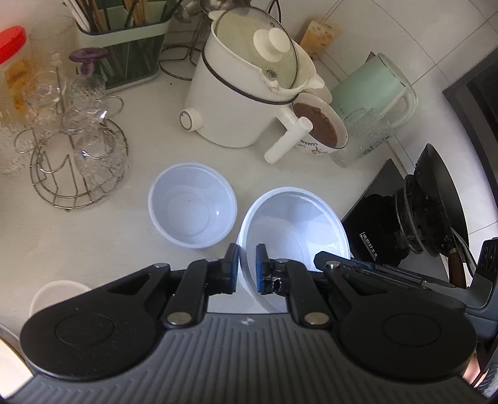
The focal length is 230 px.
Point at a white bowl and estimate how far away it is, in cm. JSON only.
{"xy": [192, 202], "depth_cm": 34.2}
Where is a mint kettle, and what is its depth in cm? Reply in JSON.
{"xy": [377, 84], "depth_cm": 47.7}
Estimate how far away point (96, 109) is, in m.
0.195
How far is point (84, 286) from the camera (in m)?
0.218
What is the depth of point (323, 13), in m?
0.630
